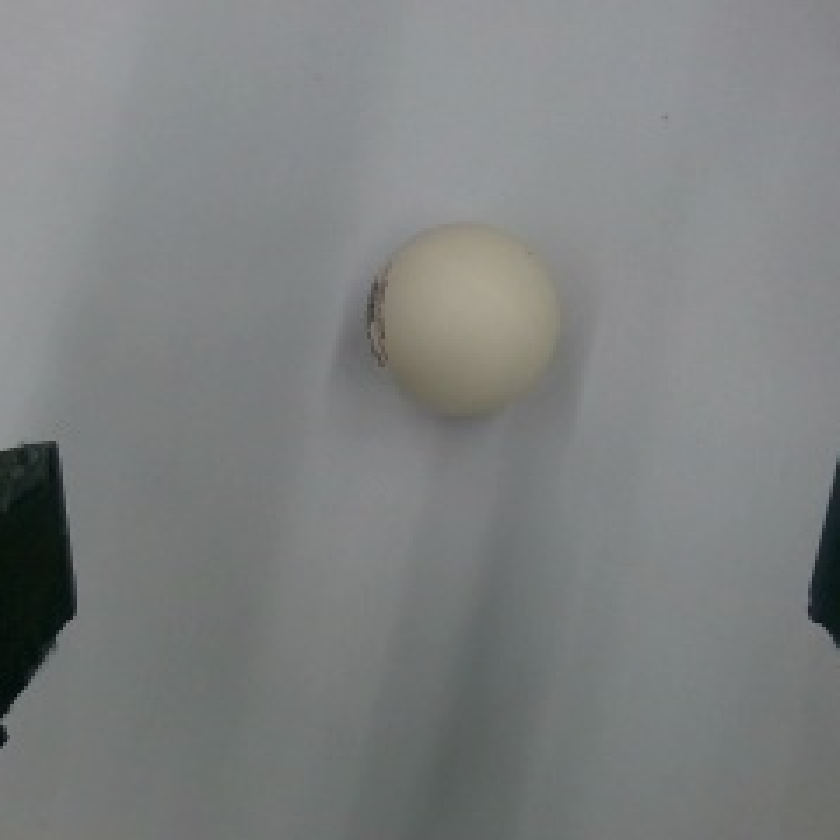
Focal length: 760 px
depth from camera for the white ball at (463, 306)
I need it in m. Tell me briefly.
The camera is separated from the white ball at (463, 306) by 0.144 metres.
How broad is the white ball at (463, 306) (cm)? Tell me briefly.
For the white ball at (463, 306), the width is 3.6 centimetres.
